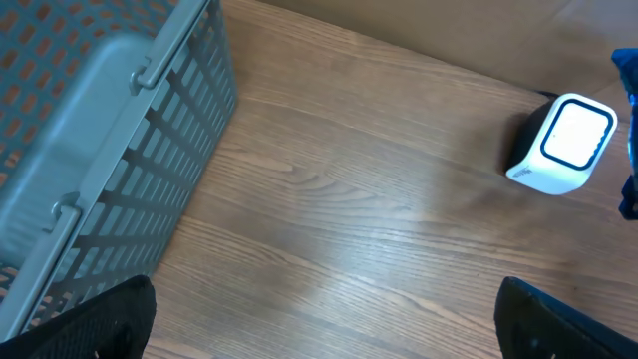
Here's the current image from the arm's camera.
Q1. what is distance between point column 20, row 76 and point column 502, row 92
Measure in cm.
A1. 69.3cm

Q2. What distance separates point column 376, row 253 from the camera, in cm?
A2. 46.9cm

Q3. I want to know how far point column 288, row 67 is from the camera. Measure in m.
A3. 0.522m

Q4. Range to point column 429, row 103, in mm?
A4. 520mm

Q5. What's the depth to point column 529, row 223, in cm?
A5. 48.8cm

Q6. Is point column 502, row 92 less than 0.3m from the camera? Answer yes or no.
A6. No

